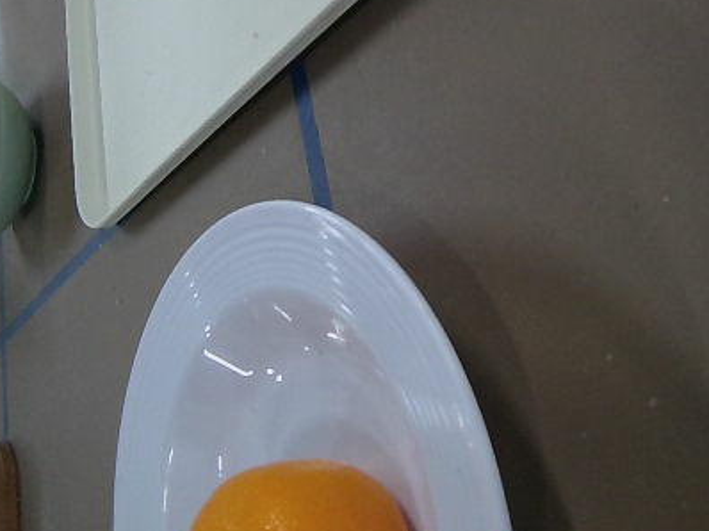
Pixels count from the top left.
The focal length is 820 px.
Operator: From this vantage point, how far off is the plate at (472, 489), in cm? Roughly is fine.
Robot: 20
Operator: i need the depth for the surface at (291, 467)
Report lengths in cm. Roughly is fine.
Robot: 26
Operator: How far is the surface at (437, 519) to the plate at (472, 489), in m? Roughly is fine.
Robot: 0.02
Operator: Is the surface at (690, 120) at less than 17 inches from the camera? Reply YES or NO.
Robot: YES
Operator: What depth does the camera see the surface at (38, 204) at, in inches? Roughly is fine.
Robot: 23
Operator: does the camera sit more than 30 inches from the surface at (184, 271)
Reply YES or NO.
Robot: NO
